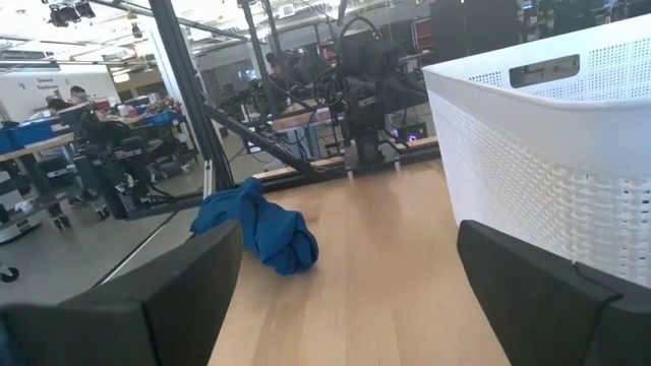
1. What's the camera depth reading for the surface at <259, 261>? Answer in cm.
49.4 centimeters.
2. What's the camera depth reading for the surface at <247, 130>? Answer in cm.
75.3 centimeters.
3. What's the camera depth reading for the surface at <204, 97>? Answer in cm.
73.6 centimeters.
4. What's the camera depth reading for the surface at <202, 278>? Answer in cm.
7.7 centimeters.
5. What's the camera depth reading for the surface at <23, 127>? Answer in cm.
313.0 centimeters.
